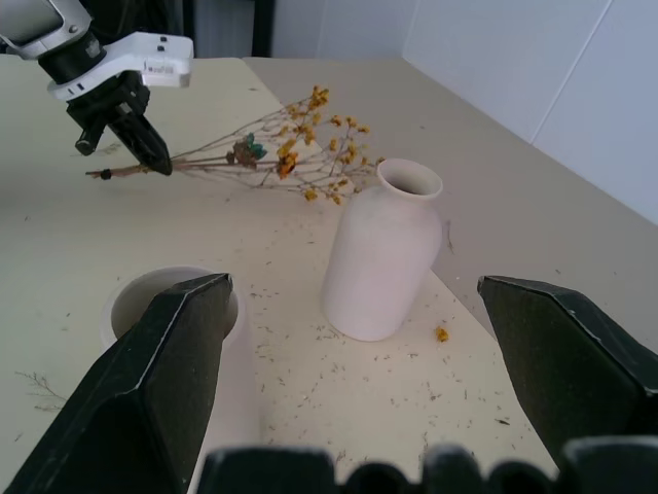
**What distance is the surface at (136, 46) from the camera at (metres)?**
0.318

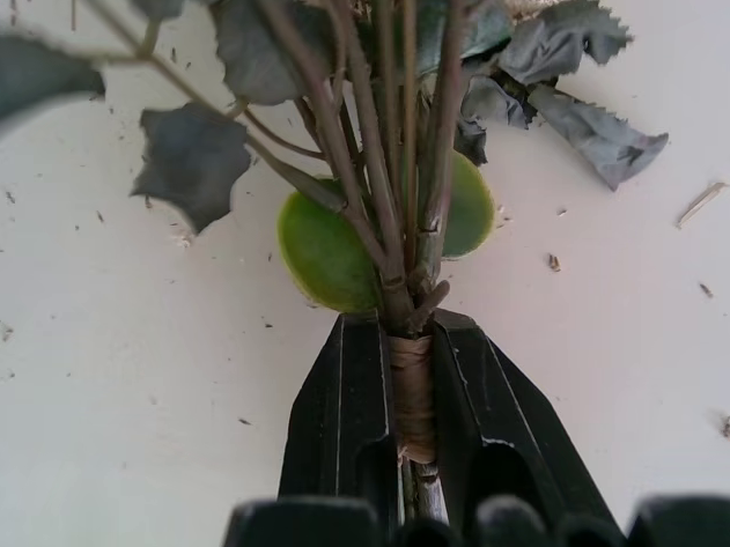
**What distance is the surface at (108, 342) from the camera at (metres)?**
0.122

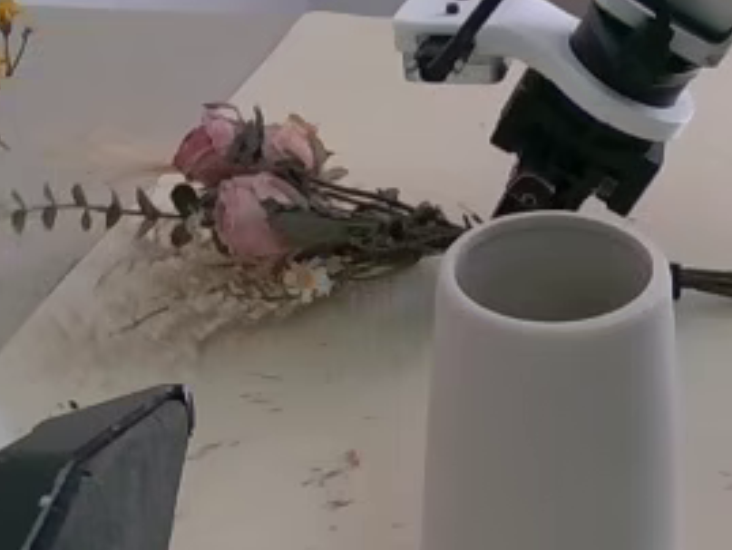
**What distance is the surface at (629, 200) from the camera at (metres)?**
0.445

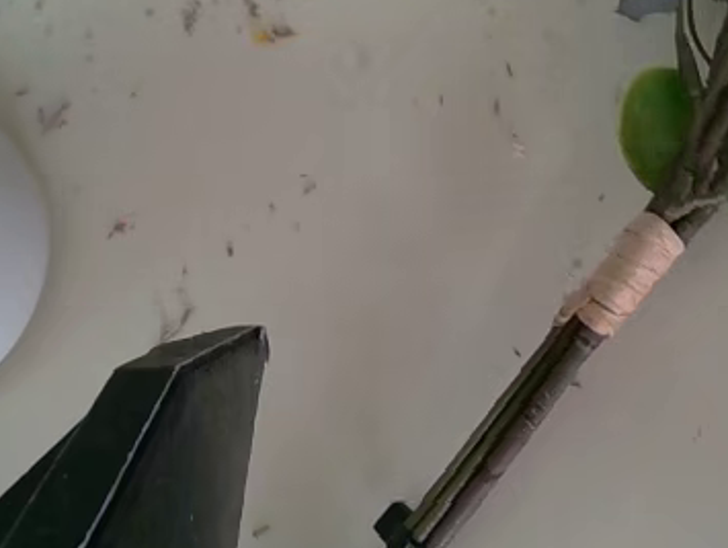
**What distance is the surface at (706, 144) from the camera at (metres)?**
0.155

